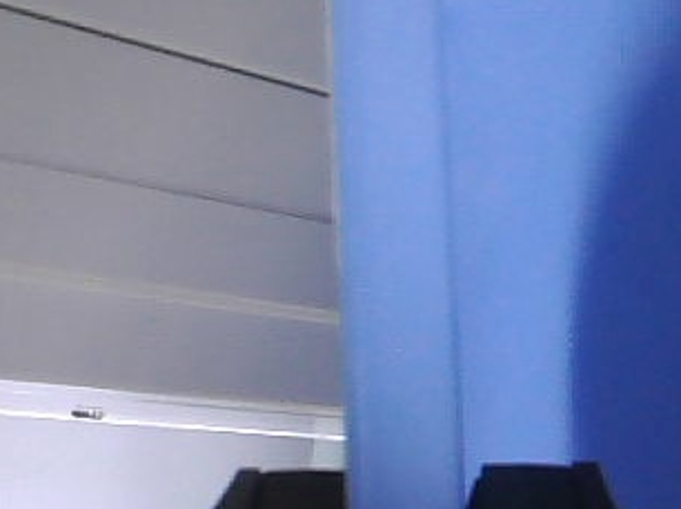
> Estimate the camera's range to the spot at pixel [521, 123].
0.173 m
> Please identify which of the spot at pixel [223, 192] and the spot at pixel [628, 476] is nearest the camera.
the spot at pixel [628, 476]
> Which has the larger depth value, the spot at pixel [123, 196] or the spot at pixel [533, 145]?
the spot at pixel [123, 196]
